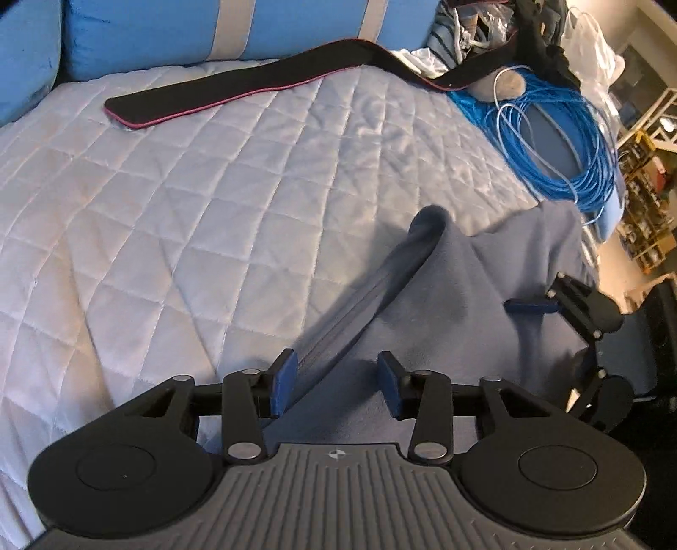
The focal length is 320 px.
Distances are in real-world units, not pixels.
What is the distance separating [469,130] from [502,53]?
0.221 metres

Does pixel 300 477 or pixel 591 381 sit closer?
pixel 300 477

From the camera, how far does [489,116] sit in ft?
1.584

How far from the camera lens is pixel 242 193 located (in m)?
0.223

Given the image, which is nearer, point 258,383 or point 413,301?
point 258,383

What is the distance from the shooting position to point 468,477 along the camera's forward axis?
0.050 metres

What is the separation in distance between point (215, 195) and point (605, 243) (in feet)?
2.666

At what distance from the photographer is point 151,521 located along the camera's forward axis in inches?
1.37

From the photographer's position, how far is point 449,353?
19.4cm

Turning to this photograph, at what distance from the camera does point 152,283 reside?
16.4 centimetres

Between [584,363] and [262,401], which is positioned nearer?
[262,401]

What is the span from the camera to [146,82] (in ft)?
0.743

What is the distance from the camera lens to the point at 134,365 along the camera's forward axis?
138mm

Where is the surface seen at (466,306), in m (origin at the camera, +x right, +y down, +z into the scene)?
(0.093, 0.015, 0.212)

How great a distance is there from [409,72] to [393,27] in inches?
3.45

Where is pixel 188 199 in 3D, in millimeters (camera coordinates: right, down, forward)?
(-105, -61, 202)

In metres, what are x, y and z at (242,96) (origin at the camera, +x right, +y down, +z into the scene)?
(-0.096, -0.194, 0.272)

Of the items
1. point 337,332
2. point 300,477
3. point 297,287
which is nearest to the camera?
point 300,477

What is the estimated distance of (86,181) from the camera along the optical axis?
166 mm

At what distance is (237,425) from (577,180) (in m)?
0.659

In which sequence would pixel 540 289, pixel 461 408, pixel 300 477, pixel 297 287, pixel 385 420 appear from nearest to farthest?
pixel 300 477, pixel 461 408, pixel 385 420, pixel 297 287, pixel 540 289

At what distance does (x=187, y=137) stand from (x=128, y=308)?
0.526ft

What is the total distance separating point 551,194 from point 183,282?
1.937 ft
